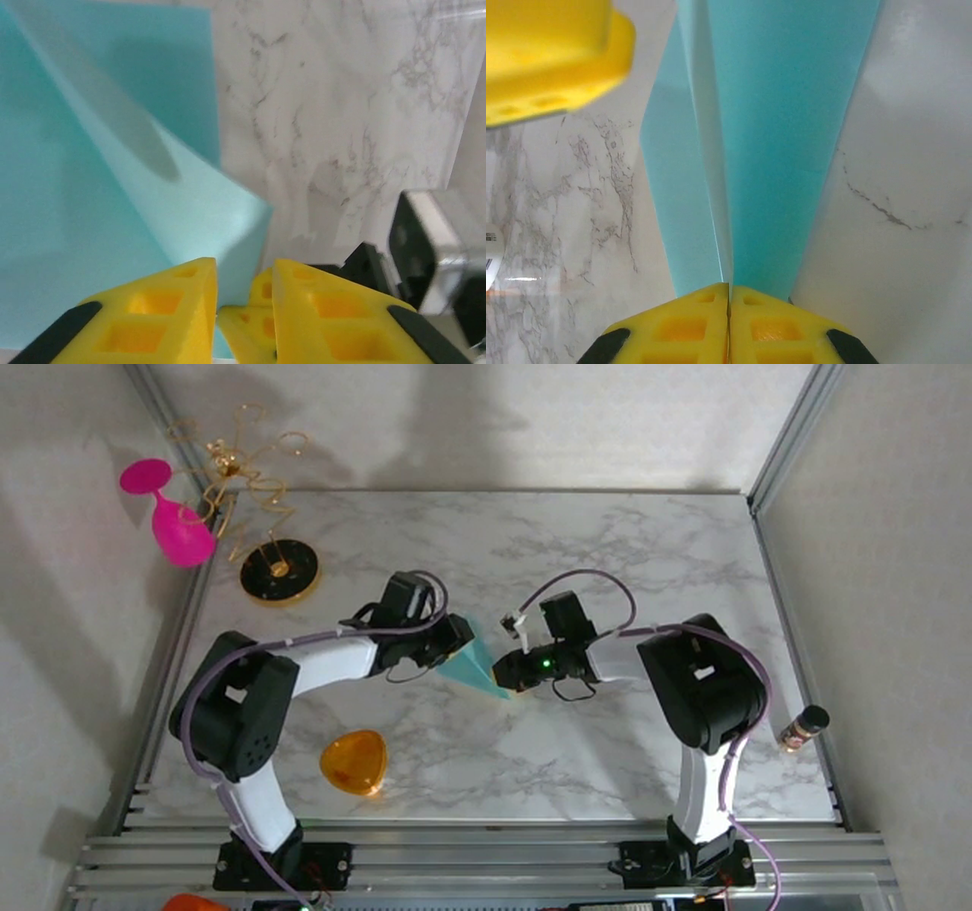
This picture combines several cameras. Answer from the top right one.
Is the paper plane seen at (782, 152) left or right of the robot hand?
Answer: right
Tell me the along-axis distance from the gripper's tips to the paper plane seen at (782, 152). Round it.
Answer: 2 centimeters
